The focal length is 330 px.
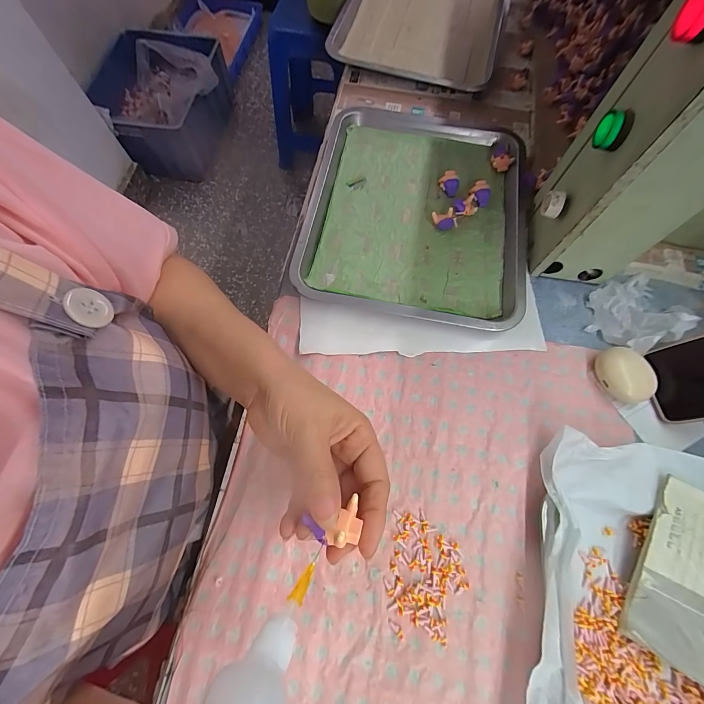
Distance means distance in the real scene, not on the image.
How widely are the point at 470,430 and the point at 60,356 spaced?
330 mm

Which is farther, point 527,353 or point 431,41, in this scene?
point 431,41

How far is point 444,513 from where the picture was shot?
31.2 centimetres

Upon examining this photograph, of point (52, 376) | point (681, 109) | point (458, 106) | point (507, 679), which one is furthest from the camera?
point (458, 106)

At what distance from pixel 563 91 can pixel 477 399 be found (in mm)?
532

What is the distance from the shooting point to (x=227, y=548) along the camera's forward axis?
0.299 m

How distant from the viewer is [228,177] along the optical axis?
149.9 cm

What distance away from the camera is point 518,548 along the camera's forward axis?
30.6 cm

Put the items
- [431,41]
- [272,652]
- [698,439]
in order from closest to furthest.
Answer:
[272,652] < [698,439] < [431,41]

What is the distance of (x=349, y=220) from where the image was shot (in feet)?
1.405

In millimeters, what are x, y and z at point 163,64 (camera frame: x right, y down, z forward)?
(-885, -1348, 1565)

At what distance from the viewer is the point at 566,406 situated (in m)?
0.354

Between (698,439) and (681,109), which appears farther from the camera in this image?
(698,439)

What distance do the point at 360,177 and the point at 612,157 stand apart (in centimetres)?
27.9

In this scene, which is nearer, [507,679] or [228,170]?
[507,679]

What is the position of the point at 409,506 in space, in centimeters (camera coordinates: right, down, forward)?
(5.4, 14.5, 31.3)

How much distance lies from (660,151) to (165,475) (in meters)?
0.440

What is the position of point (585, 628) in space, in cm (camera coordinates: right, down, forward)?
(19.5, 23.0, 27.8)

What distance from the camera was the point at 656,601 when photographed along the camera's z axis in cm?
27.5

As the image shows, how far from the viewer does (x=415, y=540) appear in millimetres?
303

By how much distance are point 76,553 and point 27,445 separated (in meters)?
0.058

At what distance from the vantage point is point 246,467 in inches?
12.83

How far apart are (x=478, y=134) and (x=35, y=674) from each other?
68.0 centimetres
